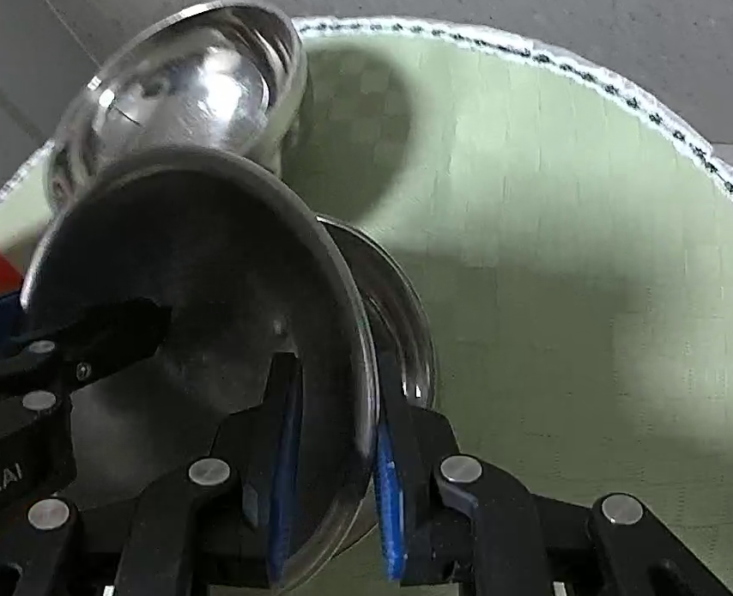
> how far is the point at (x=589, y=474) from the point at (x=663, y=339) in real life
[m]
Roughly 0.058 m.
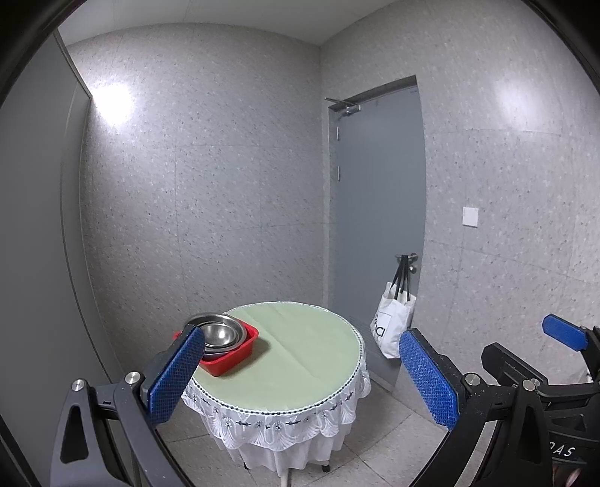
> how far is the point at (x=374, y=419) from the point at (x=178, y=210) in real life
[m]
Roughly 1.725 m.
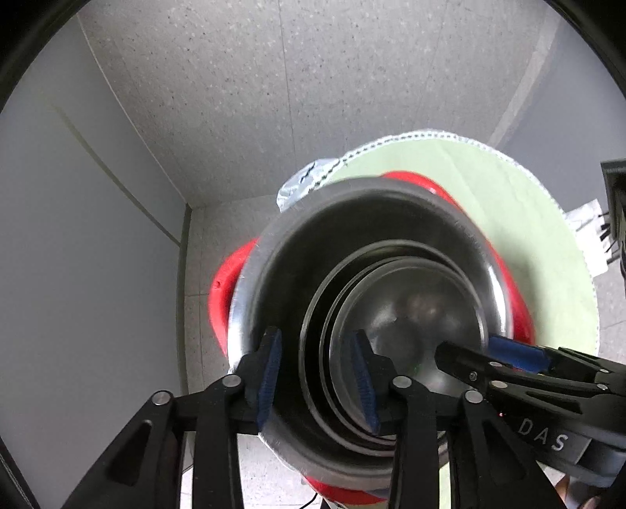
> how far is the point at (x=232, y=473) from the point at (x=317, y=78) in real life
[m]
Roughly 0.986 m.
